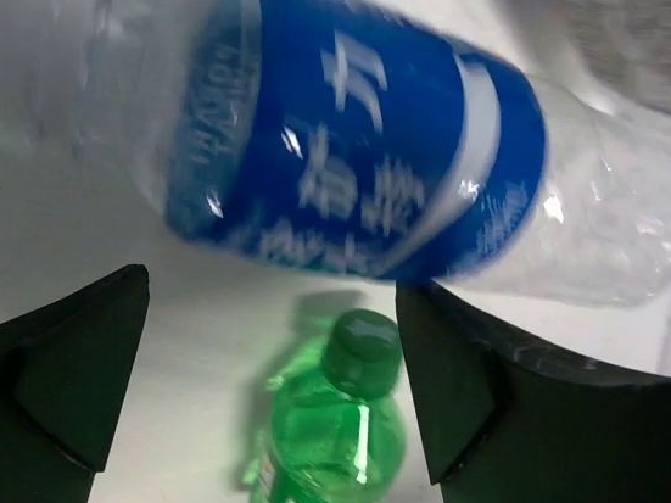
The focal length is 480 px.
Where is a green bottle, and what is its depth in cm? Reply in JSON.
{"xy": [335, 440], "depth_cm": 19.2}
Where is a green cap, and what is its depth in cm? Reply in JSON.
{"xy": [362, 358], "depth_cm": 17.9}
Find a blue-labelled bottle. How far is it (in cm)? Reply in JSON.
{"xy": [300, 127], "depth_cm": 8.6}
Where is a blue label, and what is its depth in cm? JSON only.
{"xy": [378, 154], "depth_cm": 9.1}
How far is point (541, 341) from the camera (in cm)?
8.6
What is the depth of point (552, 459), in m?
0.061
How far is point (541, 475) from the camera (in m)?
0.065
